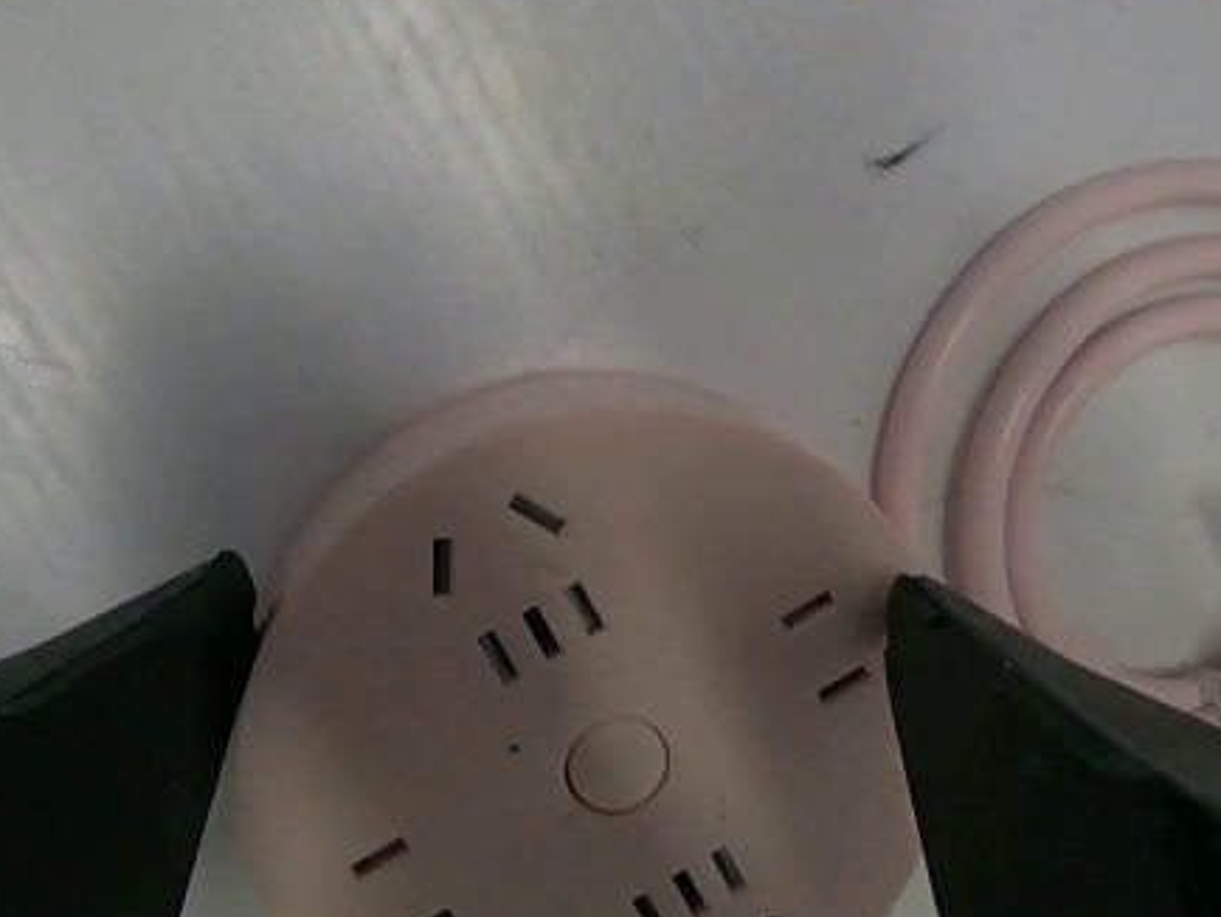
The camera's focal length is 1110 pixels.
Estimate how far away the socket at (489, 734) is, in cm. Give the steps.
Actual size ≈ 8.2 cm
Edge pixels: (237, 749), (888, 712)
Size in pixels = √((888 − 237)² + (749 − 712)²) = 652 px
Depth = focal length × actual size / size in pixels = 1110 × 8.2 / 652 = 14.0 cm
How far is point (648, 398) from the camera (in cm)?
13.7
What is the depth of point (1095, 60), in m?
0.171
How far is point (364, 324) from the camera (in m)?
0.157
